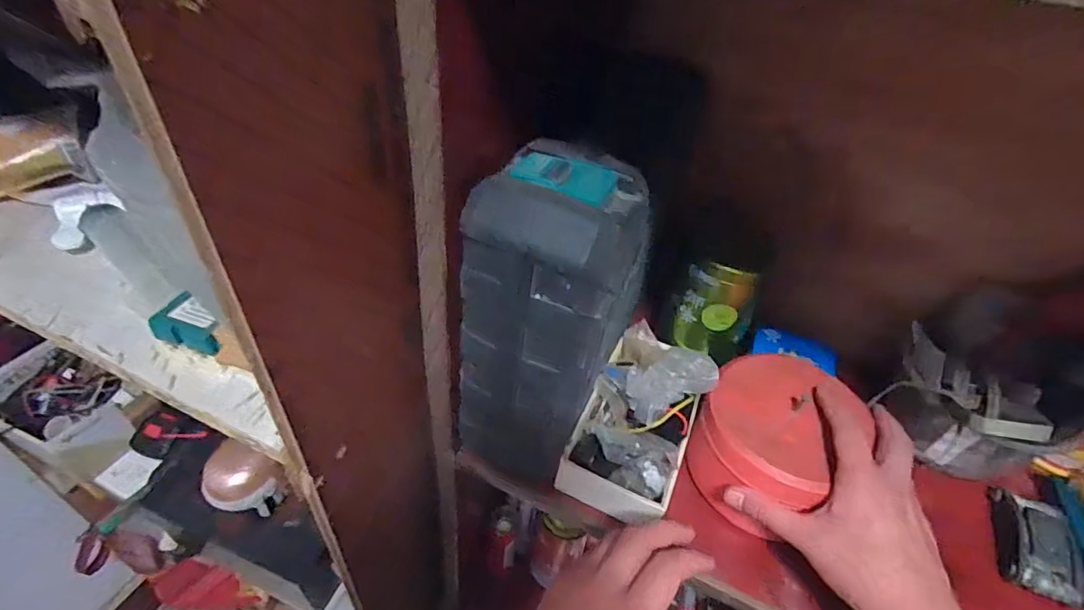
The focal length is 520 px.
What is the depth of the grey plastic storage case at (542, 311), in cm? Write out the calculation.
Edge pixels: (568, 142), (517, 480)
Real size ~ 23.2 cm
Apparent size = sqrt((568 - 517)**2 + (480 - 142)**2) = 342 px
Distance from the camera = focal length * real size / apparent size = 520 * 23.2 / 342 = 35.3 cm
